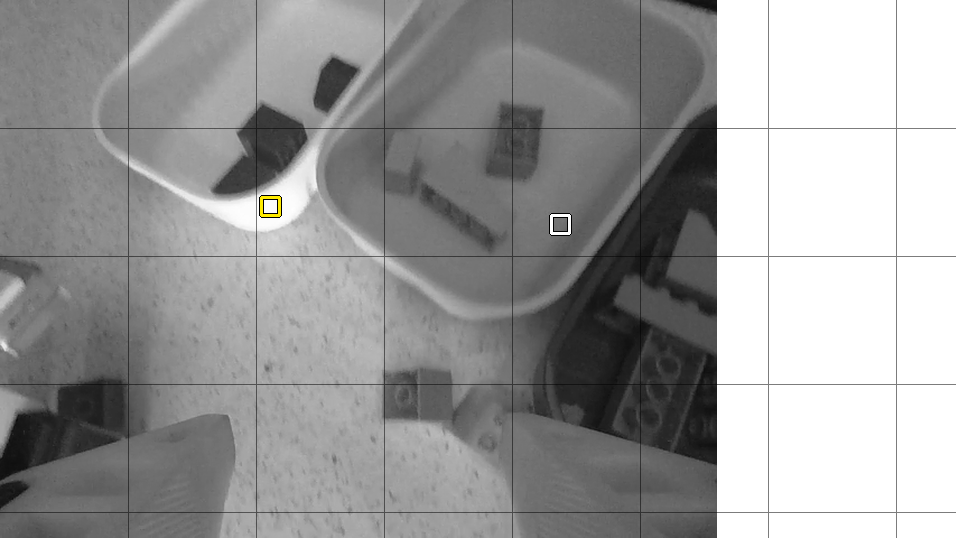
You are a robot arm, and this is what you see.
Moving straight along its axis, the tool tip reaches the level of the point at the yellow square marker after 20.0 centimetres.
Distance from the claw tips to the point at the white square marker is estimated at 25.6 centimetres.
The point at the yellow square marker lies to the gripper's left.
